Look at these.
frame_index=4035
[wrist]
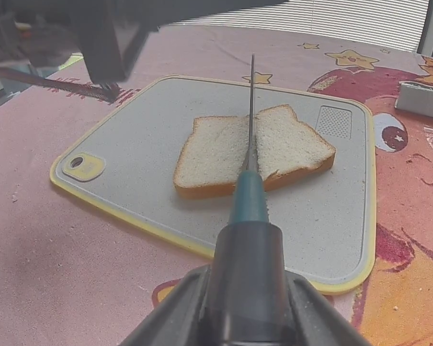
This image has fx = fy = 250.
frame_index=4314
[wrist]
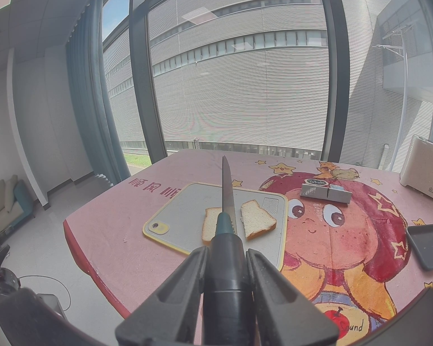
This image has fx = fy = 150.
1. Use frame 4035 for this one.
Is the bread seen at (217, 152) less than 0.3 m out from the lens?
yes
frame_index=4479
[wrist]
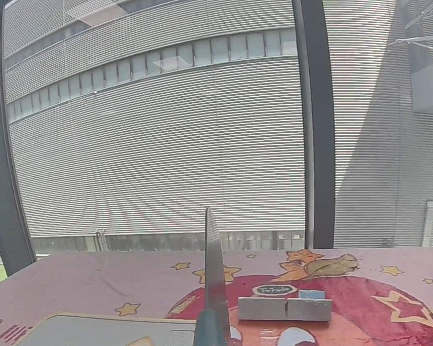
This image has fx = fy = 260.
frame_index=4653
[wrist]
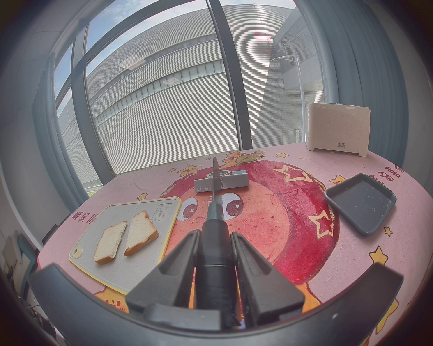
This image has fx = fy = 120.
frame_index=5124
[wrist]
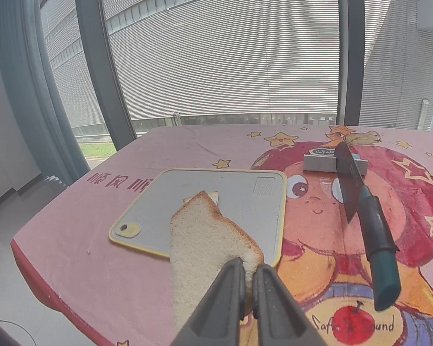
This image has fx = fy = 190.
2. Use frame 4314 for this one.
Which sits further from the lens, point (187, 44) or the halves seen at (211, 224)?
point (187, 44)
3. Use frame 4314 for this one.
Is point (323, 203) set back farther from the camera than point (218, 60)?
no
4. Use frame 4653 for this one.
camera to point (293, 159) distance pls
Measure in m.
about 0.303 m
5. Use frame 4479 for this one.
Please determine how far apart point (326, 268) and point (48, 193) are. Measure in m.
about 1.263 m
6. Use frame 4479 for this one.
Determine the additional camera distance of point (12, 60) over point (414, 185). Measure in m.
about 0.344 m
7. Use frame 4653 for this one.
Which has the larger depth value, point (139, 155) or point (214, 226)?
point (139, 155)
